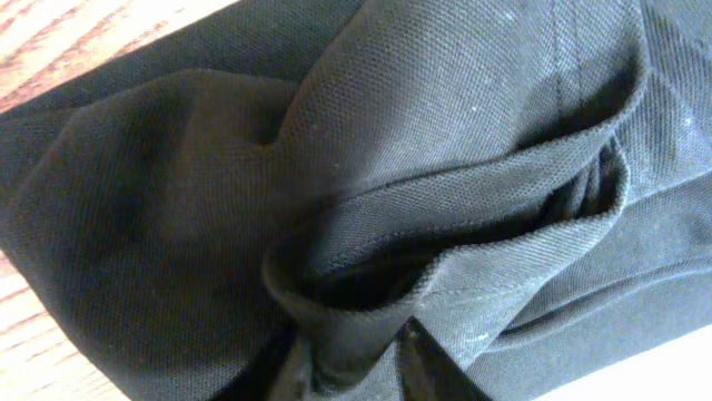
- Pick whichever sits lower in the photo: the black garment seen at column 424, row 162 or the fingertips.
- The fingertips
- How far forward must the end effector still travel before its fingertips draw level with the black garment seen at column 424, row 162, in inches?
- 0.4 inches
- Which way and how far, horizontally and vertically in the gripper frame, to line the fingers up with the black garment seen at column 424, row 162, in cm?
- Right 1.7 centimetres, up 4.3 centimetres
